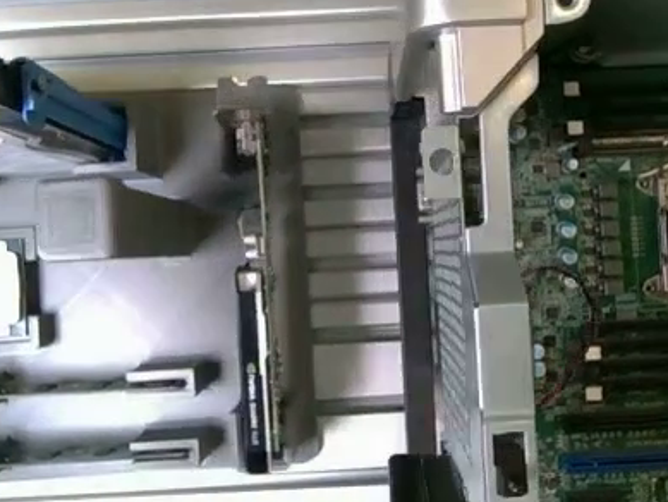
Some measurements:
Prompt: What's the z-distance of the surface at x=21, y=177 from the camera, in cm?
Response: 38.2 centimeters

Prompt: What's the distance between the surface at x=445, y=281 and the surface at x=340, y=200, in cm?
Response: 11.7 centimeters

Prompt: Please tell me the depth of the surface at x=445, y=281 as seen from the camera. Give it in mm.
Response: 281 millimeters

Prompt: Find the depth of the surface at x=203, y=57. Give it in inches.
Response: 15.2 inches

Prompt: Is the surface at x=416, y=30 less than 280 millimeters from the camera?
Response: yep

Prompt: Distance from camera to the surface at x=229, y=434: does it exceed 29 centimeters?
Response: yep

